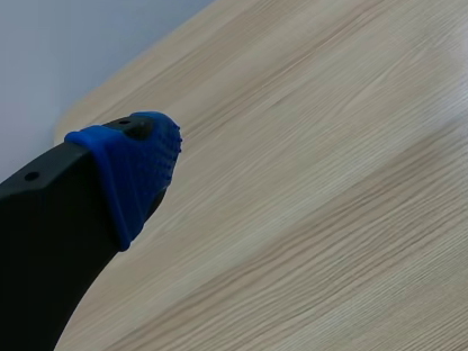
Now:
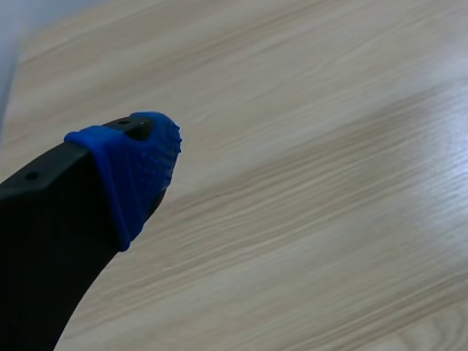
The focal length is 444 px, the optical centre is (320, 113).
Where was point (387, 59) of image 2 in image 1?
[392, 100]
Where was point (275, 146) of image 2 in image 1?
[296, 211]
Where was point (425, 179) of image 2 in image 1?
[446, 232]
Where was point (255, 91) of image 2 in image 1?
[270, 153]
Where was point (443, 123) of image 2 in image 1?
[457, 166]
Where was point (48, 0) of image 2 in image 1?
[69, 80]
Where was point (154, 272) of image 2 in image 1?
out of view
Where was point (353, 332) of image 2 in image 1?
out of view
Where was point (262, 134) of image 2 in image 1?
[282, 199]
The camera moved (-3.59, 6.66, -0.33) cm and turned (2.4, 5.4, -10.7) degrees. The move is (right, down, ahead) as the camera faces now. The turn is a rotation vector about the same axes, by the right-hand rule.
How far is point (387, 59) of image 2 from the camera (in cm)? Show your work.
In image 1: (392, 100)
Lens distortion: small
Without the rotation = (392, 100) rotated by (-2.4, -5.4, 10.7) degrees = (349, 128)
Shift in y = 128 - 59 = 69 px
Pixels from centre = 128 - 113 = 15 px
Depth = (focal length * move down - pixels from centre * move ahead) / shift = (444 * 6.66 - 15 * (-0.33)) / 69 = (2957.04 - (-4.95)) / 69 = 2961.99 / 69 = 42.9 cm
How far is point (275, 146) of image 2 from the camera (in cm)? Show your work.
In image 1: (296, 211)
Lens distortion: small
Without the rotation = (296, 211) rotated by (-2.4, -5.4, 10.7) degrees = (233, 222)
Shift in y = 222 - 146 = 76 px
Pixels from centre = 222 - 113 = 109 px
Depth = (focal length * move down - pixels from centre * move ahead) / shift = (444 * 6.66 - 109 * (-0.33)) / 76 = (2957.04 - (-35.97)) / 76 = 2993.01 / 76 = 39.4 cm
